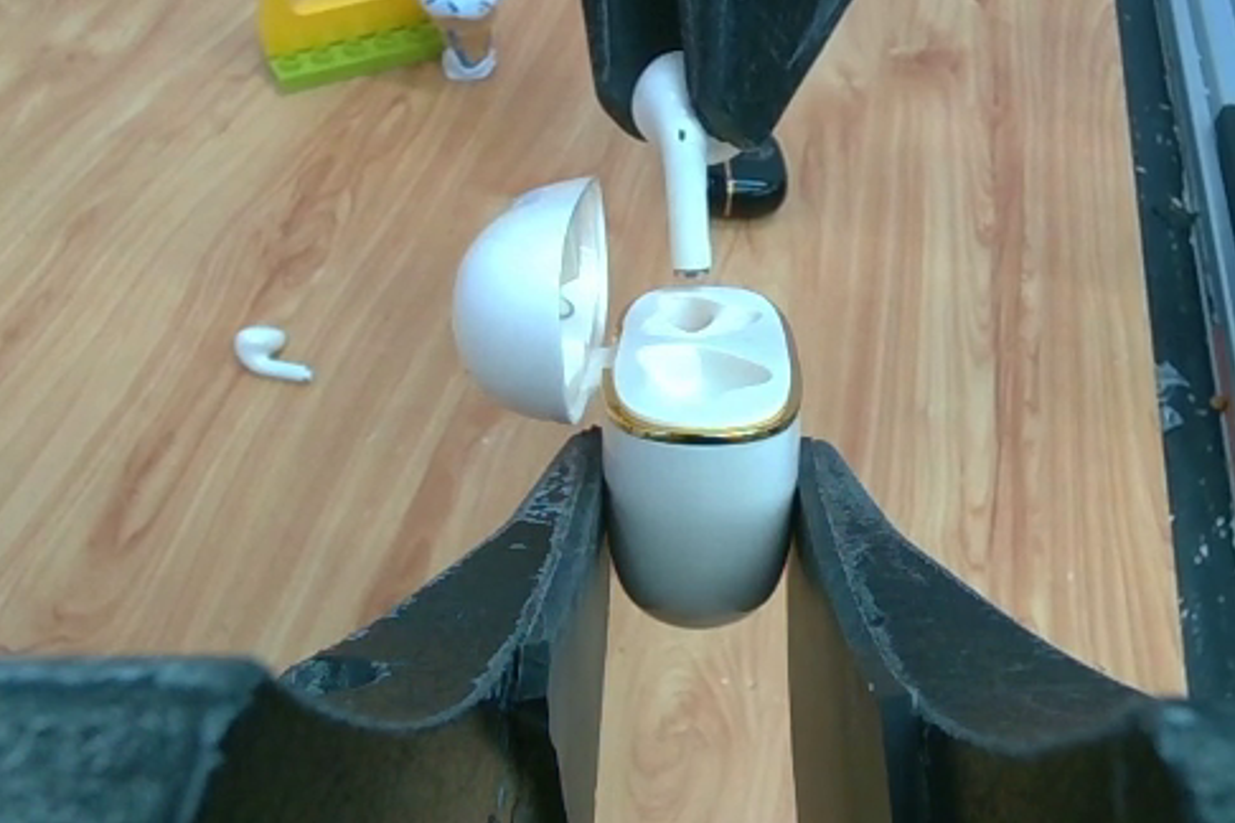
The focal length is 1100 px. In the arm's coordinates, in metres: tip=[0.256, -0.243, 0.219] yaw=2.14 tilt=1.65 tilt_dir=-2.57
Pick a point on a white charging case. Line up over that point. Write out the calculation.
White charging case: pixel (692, 372)
Going straight down, the gripper lands at: (705, 458)
Gap right in the image ≈ -0.004 m
Gap up in the image ≈ -0.013 m, ignoring height (the point only appears above the landing spot because of the viewpoint)
Image right, in the arm's axes = (cos(yaw), sin(yaw)) = (cos(2.14), sin(2.14)) = (-0.539, 0.842)
Image up, in the arm's axes = (-sin(yaw), cos(yaw)) = (-0.842, -0.539)
Move = gap right * image right + gap up * image up = -0.004 * (-0.539, 0.842) + (-0.013) * (-0.842, -0.539) = (0.013, 0.004) m
New position = tip + move = (0.256, -0.243) + (0.013, 0.004) = (0.269, -0.239) m
Distance to move = sqrt(0.013^2 + 0.004^2) = 0.014 m
Lined up before moving (within 0.02 m)? 0.014 < 0.02, so yes
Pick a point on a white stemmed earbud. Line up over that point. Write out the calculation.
White stemmed earbud: pixel (257, 344)
Going straight down, the gripper lands at: (705, 458)
Gap right in the image ≈ -0.157 m
Gap up in the image ≈ 0.189 m
Image right, in the arm's axes = (cos(yaw), sin(yaw)) = (cos(2.14), sin(2.14)) = (-0.539, 0.842)
Image up, in the arm's axes = (-sin(yaw), cos(yaw)) = (-0.842, -0.539)
Move = gap right * image right + gap up * image up = -0.157 * (-0.539, 0.842) + 0.189 * (-0.842, -0.539) = (-0.075, -0.234) m
New position = tip + move = (0.256, -0.243) + (-0.075, -0.234) = (0.181, -0.477) m
Distance to move = sqrt((-0.075)^2 + (-0.234)^2) = 0.246 m
Lined up before moving (within 0.02 m)? 0.246 >= 0.02, so no
